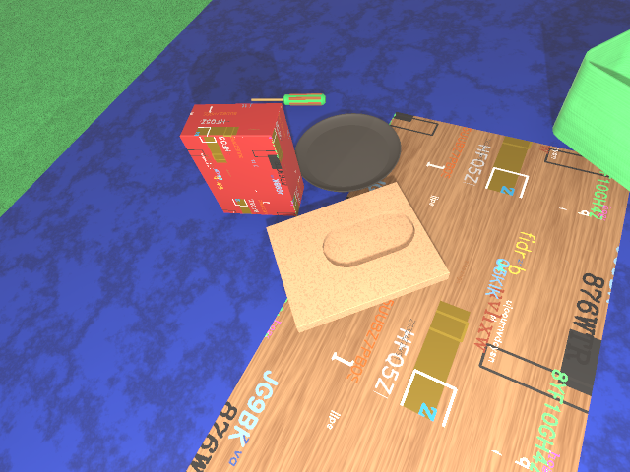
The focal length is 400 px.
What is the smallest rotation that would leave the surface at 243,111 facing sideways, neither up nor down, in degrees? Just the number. 90
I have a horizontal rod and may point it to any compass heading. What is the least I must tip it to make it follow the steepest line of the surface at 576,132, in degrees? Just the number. 90
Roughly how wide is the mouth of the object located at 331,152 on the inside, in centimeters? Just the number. 13.2
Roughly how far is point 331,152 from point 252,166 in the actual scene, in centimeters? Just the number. 14.2
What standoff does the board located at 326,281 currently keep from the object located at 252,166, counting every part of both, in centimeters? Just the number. 1.0
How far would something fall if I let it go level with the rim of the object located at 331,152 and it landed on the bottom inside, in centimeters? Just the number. 0.8
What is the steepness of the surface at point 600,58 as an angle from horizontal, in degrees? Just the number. 90
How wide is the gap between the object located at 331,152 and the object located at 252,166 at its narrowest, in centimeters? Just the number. 0.4
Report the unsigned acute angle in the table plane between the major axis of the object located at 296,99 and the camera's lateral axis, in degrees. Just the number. 10
